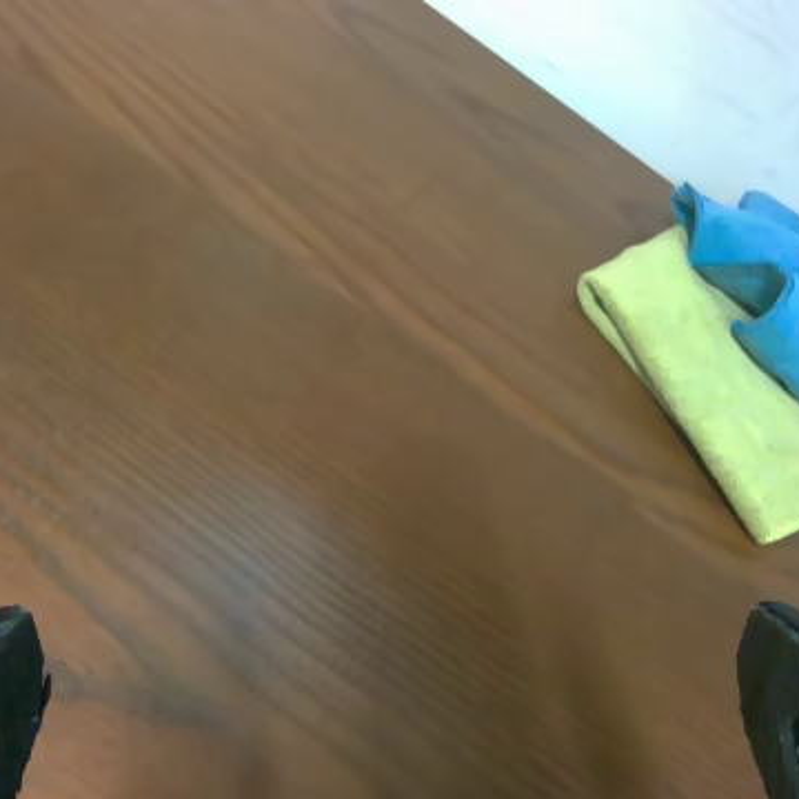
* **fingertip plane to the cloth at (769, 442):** 10.4 inches
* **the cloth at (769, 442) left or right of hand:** right
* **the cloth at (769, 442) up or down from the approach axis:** down
